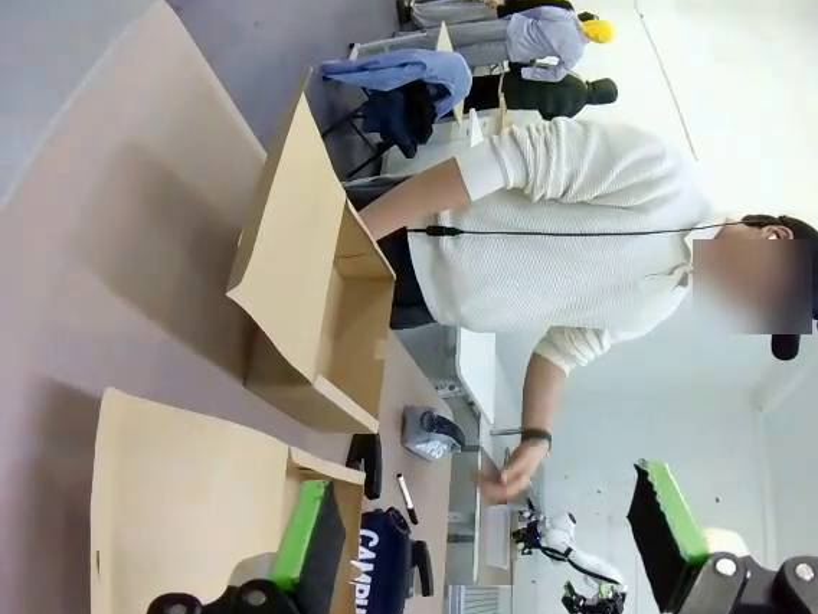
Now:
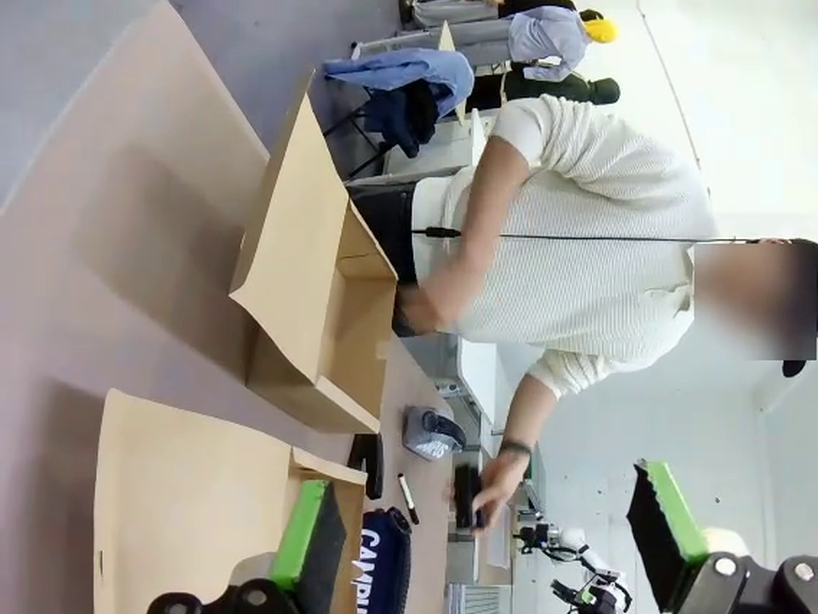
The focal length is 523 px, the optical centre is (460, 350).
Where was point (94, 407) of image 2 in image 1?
[91, 406]
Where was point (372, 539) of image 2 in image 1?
[371, 539]
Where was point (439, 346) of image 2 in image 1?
[438, 346]
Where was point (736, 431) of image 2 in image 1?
[735, 431]
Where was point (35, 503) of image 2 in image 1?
[33, 503]
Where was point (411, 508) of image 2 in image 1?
[410, 508]
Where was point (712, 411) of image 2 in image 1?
[711, 411]
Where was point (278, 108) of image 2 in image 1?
[276, 109]
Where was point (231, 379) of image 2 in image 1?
[229, 379]
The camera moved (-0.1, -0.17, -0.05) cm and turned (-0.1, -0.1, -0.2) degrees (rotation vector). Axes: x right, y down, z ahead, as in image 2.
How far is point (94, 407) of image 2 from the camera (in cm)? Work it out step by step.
In image 1: (91, 406)
Lens distortion: too large to triangulate
Estimated depth ≈ 32.9 cm
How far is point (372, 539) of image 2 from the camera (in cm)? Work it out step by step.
In image 1: (371, 539)
Lens distortion: too large to triangulate
Estimated depth ≈ 75.0 cm
